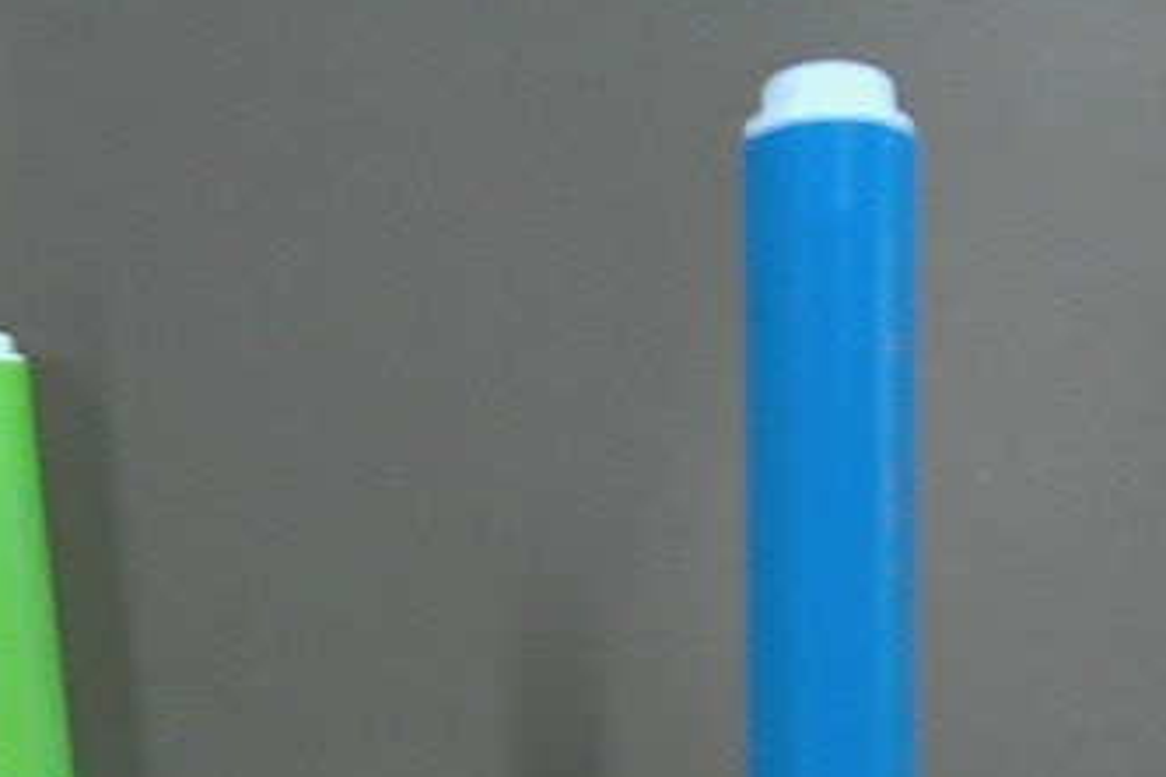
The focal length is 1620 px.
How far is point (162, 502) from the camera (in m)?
0.287
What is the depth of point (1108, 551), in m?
0.281
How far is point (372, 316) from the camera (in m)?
0.285
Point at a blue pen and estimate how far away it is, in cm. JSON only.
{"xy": [824, 141], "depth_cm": 12.3}
